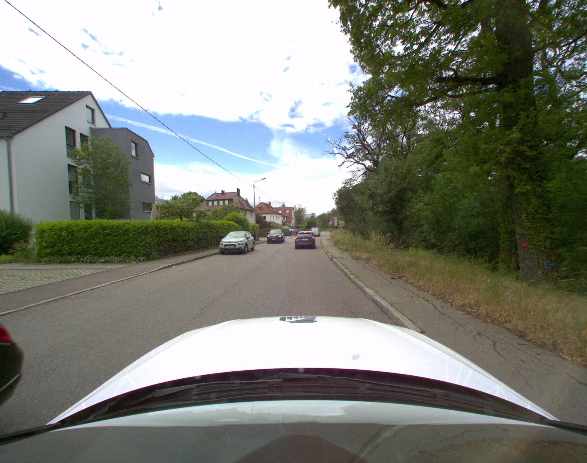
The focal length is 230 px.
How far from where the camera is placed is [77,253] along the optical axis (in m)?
10.1

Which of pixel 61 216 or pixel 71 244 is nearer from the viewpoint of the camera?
pixel 71 244

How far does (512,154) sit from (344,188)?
25838 mm

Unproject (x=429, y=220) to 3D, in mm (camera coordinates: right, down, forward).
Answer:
(10415, -805, 17396)

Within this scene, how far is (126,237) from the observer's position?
1011 centimetres

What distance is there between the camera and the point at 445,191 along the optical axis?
16.0 m

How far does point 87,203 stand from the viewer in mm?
16568

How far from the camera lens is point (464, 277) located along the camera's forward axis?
5025 mm

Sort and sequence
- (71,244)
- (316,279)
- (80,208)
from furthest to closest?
(80,208) > (71,244) > (316,279)

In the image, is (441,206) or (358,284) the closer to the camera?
(358,284)

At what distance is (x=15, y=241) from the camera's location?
435 inches

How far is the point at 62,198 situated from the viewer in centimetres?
1727

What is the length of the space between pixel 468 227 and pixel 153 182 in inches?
1079

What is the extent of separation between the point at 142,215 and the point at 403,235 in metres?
23.2

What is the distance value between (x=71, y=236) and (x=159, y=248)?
10.9 ft

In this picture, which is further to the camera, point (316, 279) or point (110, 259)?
point (110, 259)

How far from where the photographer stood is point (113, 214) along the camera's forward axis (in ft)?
58.5

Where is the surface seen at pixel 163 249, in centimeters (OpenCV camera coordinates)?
(-680, 93, 1200)

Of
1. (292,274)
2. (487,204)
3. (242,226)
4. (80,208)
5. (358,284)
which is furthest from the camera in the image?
(242,226)

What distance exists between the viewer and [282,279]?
717 cm

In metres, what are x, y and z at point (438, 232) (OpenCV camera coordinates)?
(11.98, 0.05, 18.77)

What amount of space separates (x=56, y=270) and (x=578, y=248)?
1621 cm

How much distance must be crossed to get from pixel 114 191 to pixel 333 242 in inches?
751
